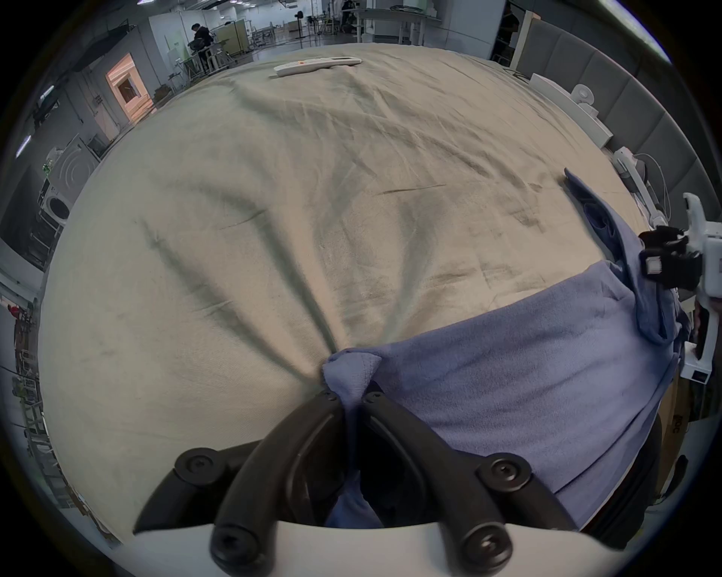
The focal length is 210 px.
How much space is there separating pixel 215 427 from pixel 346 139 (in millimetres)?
203

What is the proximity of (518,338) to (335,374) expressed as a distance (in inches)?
4.26

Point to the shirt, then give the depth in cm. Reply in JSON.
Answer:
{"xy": [507, 371], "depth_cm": 10.2}

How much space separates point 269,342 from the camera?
0.296 ft

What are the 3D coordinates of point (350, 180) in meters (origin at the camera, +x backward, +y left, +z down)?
(-0.122, 0.007, -0.068)

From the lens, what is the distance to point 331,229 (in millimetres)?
109

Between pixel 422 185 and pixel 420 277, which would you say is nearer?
pixel 420 277

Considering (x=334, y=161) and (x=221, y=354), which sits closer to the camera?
(x=221, y=354)

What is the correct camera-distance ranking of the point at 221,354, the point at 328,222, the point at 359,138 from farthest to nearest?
the point at 359,138 → the point at 328,222 → the point at 221,354

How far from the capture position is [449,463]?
1.82 inches

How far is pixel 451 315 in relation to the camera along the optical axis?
10.0cm

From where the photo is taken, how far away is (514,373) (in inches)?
3.98

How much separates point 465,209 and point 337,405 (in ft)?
0.42

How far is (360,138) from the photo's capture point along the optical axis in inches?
5.42

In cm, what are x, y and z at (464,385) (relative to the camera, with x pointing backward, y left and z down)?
(-10.2, -5.7, 5.4)

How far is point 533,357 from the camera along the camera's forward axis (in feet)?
0.33

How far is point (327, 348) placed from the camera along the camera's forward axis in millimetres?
92

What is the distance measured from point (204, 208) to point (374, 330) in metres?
0.14
